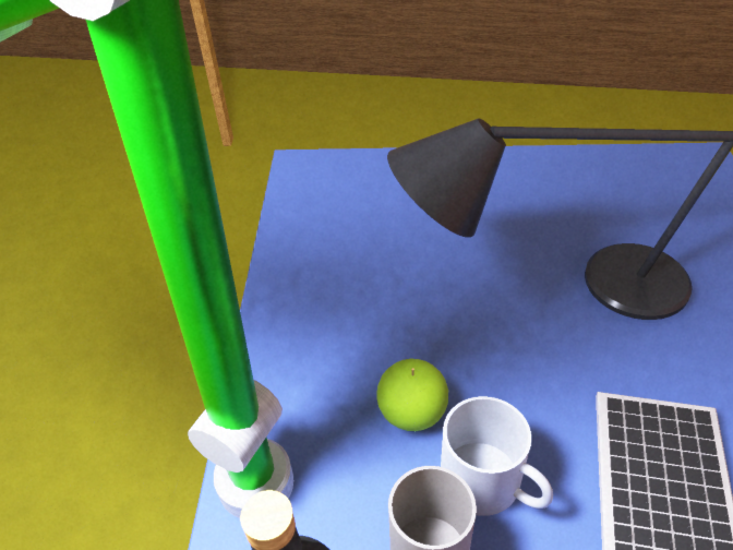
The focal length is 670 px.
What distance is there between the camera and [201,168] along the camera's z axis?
0.41m

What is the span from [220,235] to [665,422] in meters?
0.55

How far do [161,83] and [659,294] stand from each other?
28.71 inches

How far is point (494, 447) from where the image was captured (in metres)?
0.74

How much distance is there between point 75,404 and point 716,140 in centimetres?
161.7

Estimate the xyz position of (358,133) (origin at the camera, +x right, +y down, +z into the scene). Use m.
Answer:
(-0.032, -0.550, 2.604)

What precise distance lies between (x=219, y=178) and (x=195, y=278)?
6.730 ft

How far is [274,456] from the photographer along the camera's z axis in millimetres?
714

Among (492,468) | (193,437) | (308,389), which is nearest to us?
(193,437)

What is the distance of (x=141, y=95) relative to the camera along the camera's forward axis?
1.164 ft

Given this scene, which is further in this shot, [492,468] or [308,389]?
[308,389]

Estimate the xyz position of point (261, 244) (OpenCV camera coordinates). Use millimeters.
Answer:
(-158, -45, 1003)

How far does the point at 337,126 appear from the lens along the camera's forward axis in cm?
264.8

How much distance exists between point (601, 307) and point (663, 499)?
279mm

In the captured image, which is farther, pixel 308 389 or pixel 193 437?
pixel 308 389

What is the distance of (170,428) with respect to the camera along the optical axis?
170.2 centimetres

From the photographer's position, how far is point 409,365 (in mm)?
745

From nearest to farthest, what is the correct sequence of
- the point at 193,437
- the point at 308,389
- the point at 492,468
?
the point at 193,437 < the point at 492,468 < the point at 308,389

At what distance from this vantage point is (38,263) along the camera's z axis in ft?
7.07

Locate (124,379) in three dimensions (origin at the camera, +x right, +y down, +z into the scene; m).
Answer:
(-0.655, 0.282, 1.816)

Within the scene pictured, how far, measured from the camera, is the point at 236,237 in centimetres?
220.6

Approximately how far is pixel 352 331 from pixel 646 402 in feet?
1.19
